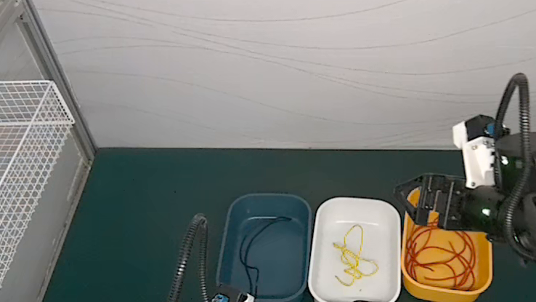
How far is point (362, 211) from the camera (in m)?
1.052
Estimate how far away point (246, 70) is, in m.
1.098
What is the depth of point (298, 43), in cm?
105.0
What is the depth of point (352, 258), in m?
1.005
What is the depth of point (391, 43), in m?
1.047
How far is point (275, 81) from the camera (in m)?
1.118
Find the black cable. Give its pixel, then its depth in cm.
(280, 217), 110.0 cm
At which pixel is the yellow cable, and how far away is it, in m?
(351, 250), 1.023 m
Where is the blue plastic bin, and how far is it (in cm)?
(282, 223), 109.8 cm
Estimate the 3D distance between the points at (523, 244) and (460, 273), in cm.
47.4
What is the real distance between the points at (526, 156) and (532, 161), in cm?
0.8
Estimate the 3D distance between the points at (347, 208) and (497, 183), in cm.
49.4
